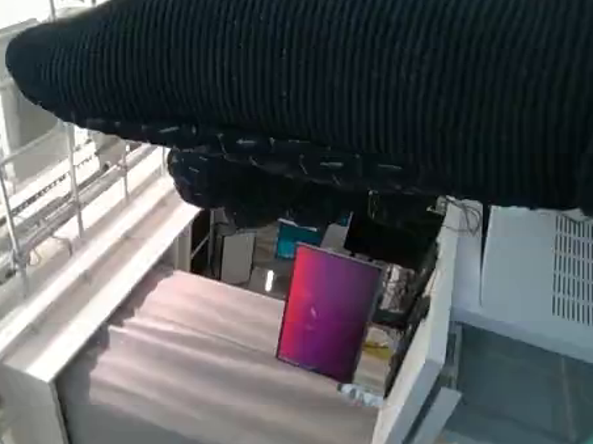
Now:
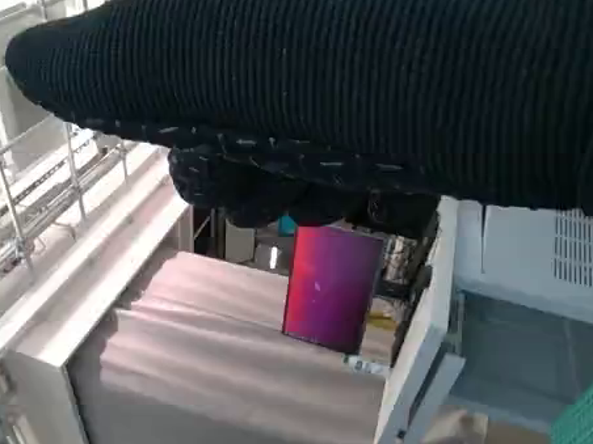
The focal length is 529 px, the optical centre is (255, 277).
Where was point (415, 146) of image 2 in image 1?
on the gripper
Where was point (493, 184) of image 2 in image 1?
on the gripper
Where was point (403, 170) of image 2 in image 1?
on the gripper
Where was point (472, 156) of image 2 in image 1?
on the gripper
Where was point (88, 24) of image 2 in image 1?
on the gripper
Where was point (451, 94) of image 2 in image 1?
on the gripper
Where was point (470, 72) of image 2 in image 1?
on the gripper
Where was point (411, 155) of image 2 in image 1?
on the gripper
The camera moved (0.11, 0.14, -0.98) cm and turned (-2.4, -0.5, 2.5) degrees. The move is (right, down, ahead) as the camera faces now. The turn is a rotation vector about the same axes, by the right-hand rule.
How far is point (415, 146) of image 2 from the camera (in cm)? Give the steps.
Match in image 1: it moves with the camera, so can't triangulate
Estimated depth ≈ 7.0 cm
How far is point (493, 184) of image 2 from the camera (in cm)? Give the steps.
Match in image 1: it moves with the camera, so can't triangulate
Estimated depth ≈ 6.9 cm
